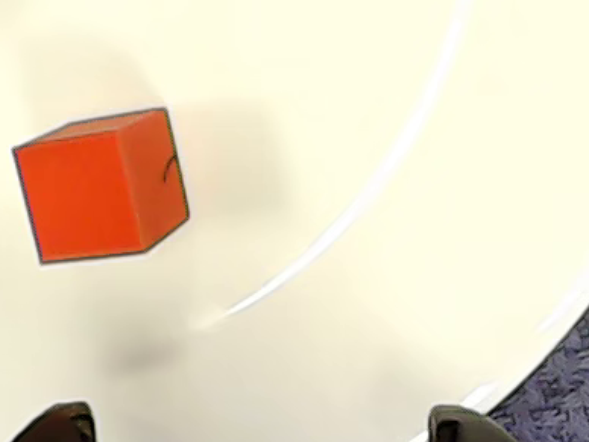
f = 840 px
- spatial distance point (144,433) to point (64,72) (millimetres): 75
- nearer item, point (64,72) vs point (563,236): point (563,236)
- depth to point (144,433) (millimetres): 165
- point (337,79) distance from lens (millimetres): 153
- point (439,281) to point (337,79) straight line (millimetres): 42
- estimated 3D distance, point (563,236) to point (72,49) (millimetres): 100
